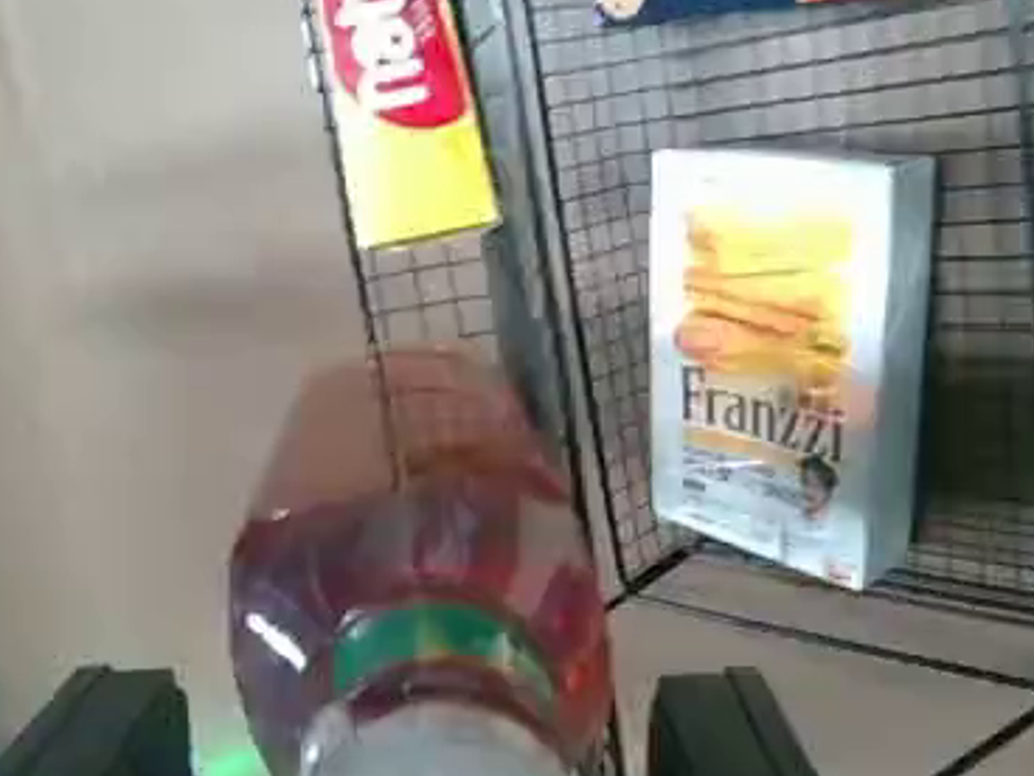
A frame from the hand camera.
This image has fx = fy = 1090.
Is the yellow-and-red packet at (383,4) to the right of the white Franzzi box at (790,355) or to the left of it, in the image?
left
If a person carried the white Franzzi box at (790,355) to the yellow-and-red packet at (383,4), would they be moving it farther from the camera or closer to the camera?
closer
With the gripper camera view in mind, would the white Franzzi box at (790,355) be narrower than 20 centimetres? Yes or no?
yes
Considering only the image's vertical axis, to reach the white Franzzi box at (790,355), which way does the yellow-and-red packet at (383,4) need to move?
down
